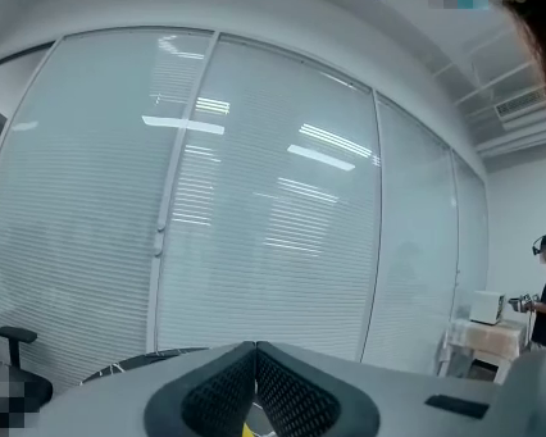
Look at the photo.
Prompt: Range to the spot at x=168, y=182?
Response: 71.0cm

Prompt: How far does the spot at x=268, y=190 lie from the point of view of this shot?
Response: 85.8cm

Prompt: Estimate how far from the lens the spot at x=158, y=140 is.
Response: 73.2cm

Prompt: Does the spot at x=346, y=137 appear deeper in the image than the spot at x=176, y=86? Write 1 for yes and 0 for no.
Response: 1

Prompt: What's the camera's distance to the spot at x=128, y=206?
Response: 65.4cm

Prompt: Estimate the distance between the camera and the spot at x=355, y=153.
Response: 106.6cm

